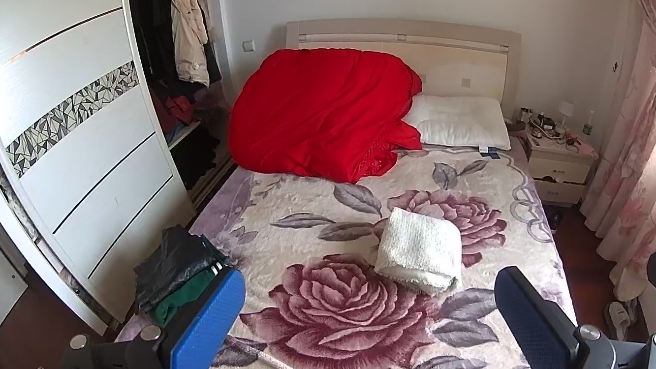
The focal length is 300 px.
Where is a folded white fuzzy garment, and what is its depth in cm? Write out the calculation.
Position in the image: (420, 255)
Edge pixels: (379, 243), (461, 262)
Size in the image = √((461 - 379)² + (262 - 243)²) = 84 px
Real size ≈ 22.3 cm
Distance = focal length · real size / size in the image = 300 · 22.3 / 84 = 79.6 cm
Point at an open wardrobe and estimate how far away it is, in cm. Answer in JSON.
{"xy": [169, 42], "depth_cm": 151.4}
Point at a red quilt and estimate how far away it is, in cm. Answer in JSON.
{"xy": [322, 113], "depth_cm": 124.7}
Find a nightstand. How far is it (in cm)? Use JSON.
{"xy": [560, 160], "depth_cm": 146.9}
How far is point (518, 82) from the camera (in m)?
1.587
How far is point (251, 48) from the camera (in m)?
1.770
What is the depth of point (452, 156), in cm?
122.6
